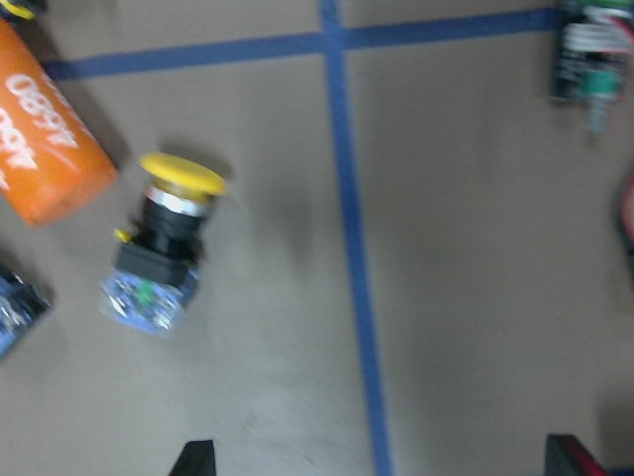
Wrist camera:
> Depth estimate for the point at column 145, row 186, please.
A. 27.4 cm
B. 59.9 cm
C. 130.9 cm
A
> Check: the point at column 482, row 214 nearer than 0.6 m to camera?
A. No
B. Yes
B
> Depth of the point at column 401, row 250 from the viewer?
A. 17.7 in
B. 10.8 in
B
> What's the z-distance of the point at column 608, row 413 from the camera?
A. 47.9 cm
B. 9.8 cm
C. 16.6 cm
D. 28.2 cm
D
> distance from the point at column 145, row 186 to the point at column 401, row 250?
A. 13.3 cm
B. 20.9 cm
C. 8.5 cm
A
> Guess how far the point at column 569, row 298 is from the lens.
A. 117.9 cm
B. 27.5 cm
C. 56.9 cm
B
